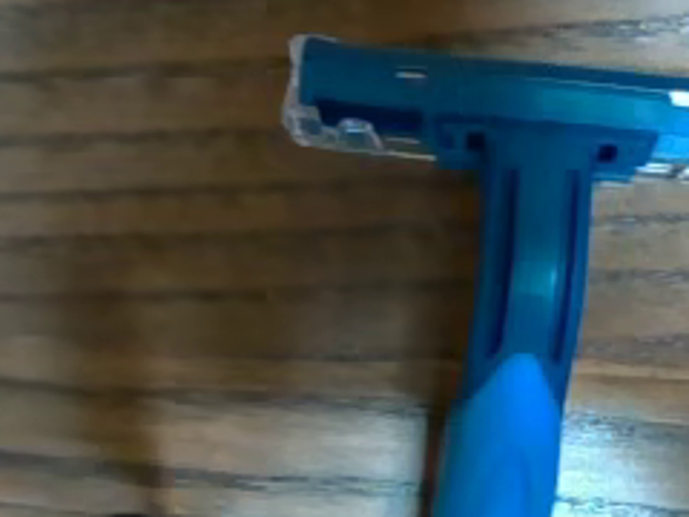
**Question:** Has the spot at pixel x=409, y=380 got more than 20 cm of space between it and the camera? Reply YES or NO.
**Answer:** NO.

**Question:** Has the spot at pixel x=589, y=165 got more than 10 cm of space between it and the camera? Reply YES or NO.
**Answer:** NO.

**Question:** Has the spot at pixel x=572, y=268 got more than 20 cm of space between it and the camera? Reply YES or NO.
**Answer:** NO.

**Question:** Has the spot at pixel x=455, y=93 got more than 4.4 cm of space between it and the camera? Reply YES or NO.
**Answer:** YES.

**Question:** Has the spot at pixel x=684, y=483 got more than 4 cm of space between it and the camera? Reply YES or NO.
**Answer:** YES.

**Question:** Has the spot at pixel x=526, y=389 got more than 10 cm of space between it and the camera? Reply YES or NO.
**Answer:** NO.

